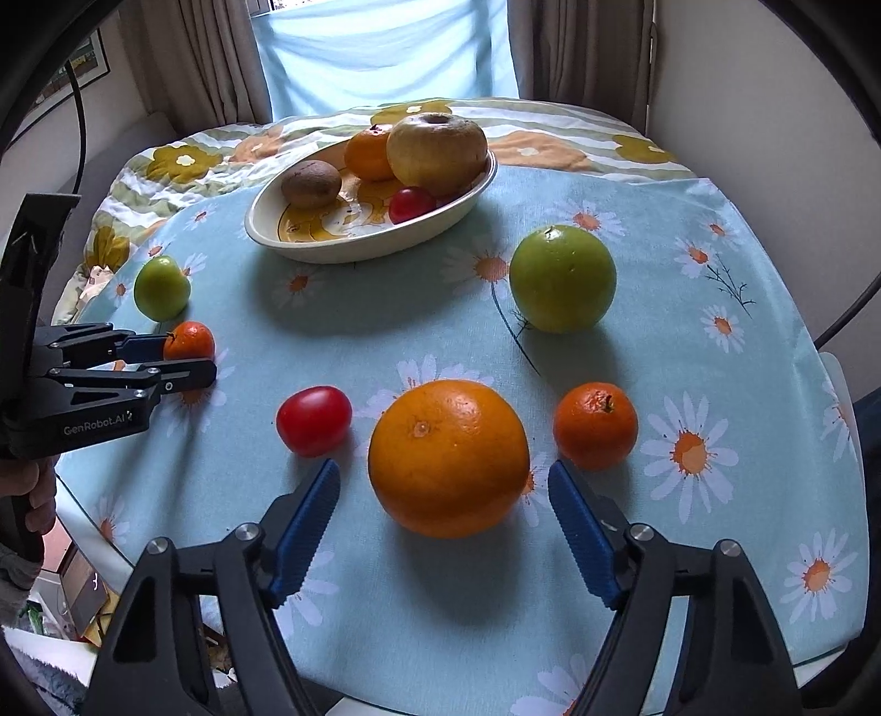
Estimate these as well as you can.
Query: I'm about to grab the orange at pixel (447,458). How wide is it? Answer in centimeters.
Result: About 5.3 cm
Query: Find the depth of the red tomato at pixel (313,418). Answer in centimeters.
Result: About 13.2 cm
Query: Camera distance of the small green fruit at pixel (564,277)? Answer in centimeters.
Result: About 13.5 cm
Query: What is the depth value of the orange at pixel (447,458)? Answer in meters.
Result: About 0.097 m
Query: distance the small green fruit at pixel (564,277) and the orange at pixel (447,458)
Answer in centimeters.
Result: About 9.2 cm
